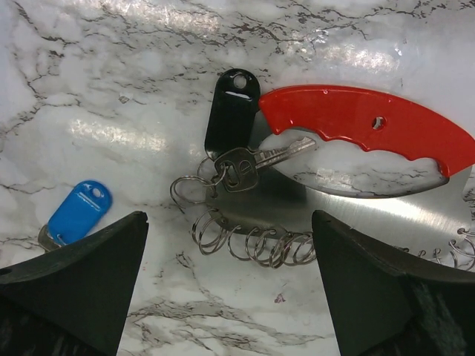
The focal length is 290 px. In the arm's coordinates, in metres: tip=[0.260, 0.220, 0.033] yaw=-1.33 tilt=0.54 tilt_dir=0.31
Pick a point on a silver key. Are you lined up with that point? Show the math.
Silver key: at (240, 165)
Spot straight below the gripper: (230, 202)
Error right in the picture ≈ 0.005 m
Error up in the picture ≈ 0.022 m
Picture right, in the arm's axes = (cos(yaw), sin(yaw)) = (cos(-1.33), sin(-1.33)) = (0.238, -0.971)
Picture up, in the arm's axes = (-sin(yaw), cos(yaw)) = (0.971, 0.238)
Move = error right × picture right + error up × picture up = 0.005 × (0.238, -0.971) + 0.022 × (0.971, 0.238) = (0.023, 0.000) m
Target = tip + move = (0.260, 0.220) + (0.023, 0.000) = (0.283, 0.220) m
Length of the move = √(0.023² + 0.000²) = 0.023 m
Lined up (within 0.02 m)? 0.023 ≥ 0.02, so no
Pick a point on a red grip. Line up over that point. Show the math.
Red grip: at (375, 120)
Spot straight below the gripper: (230, 202)
Error right in the picture ≈ 0.073 m
Error up in the picture ≈ 0.047 m
Picture right, in the arm's axes = (cos(yaw), sin(yaw)) = (cos(-1.33), sin(-1.33)) = (0.238, -0.971)
Picture up, in the arm's axes = (-sin(yaw), cos(yaw)) = (0.971, 0.238)
Move = error right × picture right + error up × picture up = 0.073 × (0.238, -0.971) + 0.047 × (0.971, 0.238) = (0.063, -0.060) m
Target = tip + move = (0.260, 0.220) + (0.063, -0.060) = (0.323, 0.160) m
Length of the move = √(0.063² + (-0.060)²) = 0.087 m
Lined up before moving (within 0.02 m)? 0.087 ≥ 0.02, so no
